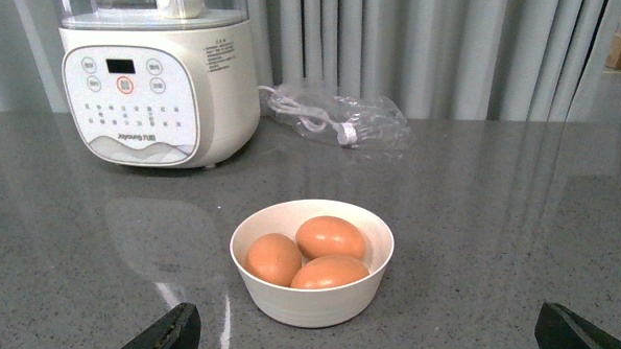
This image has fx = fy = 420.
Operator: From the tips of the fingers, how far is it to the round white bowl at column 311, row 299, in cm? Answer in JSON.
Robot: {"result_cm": 16.4}
